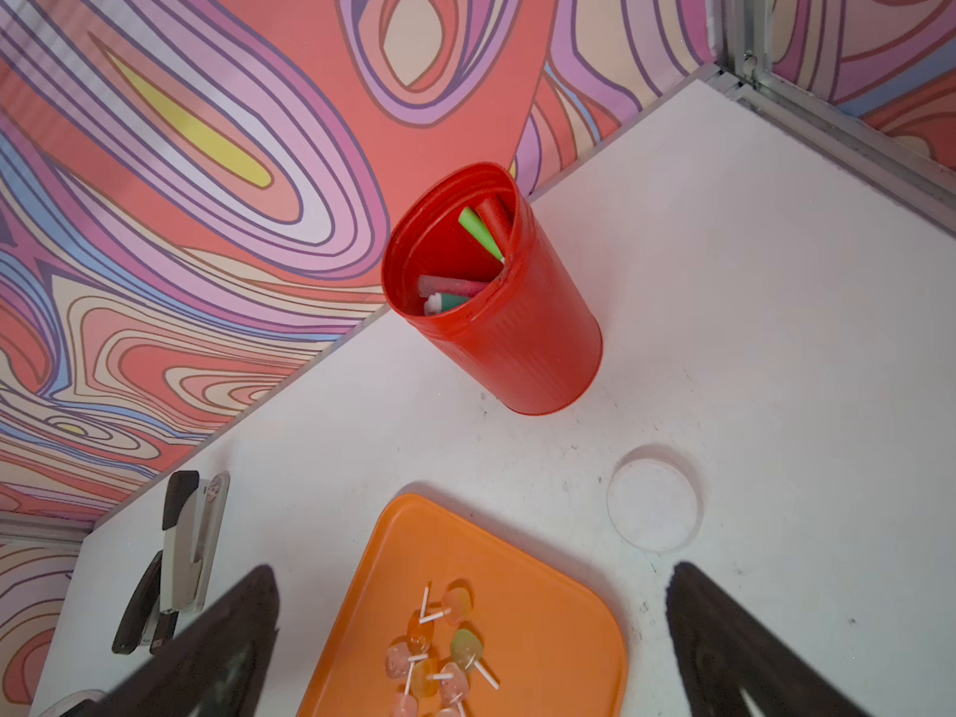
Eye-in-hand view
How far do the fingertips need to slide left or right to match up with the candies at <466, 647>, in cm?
left by 0.8 cm
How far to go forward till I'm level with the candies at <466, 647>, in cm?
approximately 10.6 cm
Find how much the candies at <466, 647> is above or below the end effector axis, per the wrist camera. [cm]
down by 21.0 cm
